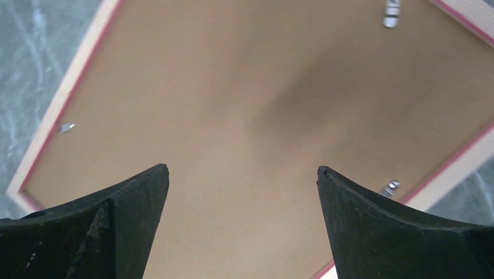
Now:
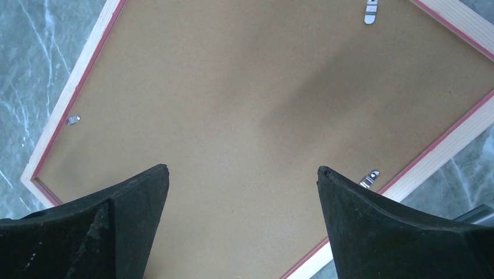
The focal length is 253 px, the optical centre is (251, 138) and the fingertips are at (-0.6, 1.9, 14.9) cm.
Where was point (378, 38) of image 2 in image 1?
[399, 42]
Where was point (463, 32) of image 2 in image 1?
[492, 37]
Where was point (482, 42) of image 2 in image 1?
out of view
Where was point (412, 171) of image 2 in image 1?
[434, 181]
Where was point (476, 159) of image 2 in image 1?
out of view
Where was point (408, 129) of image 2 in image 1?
[430, 138]
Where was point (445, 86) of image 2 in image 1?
[470, 93]
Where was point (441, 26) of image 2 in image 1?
[467, 31]
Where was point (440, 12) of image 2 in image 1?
[467, 15]
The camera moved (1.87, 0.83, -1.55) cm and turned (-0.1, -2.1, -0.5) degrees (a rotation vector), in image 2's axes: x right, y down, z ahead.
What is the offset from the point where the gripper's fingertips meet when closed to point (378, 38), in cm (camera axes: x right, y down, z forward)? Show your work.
Same point in image 1: (399, 42)
Lens distortion: small
With the camera's turn undone = (399, 42) rotated by (0.1, 2.1, 0.5) degrees = (413, 41)
Parallax in x = 413 − 378 = 35 px
Pixels from centre = 413 − 251 = 162 px
Depth = (focal length × move right − pixels from centre × move ahead) ÷ parallax = (253 × 1.87 − 162 × (-1.55)) ÷ 35 = (473.11 − (-251.1)) ÷ 35 = 724.21 ÷ 35 = 20.7 cm
Right of the camera ≈ 10.5 cm
Down from the camera ≈ -8.3 cm
Offset = (right, down, depth) − fingertips = (10.5, -8.3, 20.7) − (-0.6, 1.9, 14.9) = (11.1, -10.2, 5.8) cm
If I closed now, would that point be between the fingertips? no
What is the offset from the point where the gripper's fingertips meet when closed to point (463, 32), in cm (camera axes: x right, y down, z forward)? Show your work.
Same point in image 1: (492, 37)
Lens distortion: small
With the camera's turn undone = (492, 37) rotated by (0.1, 2.1, 0.5) degrees = (511, 35)
Parallax in x = 511 − 463 = 48 px
Pixels from centre = 511 − 251 = 260 px
Depth = (focal length × move right − pixels from centre × move ahead) ÷ parallax = (253 × 1.87 − 260 × (-1.55)) ÷ 48 = (473.11 − (-403)) ÷ 48 = 876.11 ÷ 48 = 18.3 cm
Right of the camera ≈ 15.6 cm
Down from the camera ≈ -7.7 cm
Offset = (right, down, depth) − fingertips = (15.6, -7.7, 18.3) − (-0.6, 1.9, 14.9) = (16.2, -9.6, 3.4) cm
If I closed now, would that point be between the fingertips? no
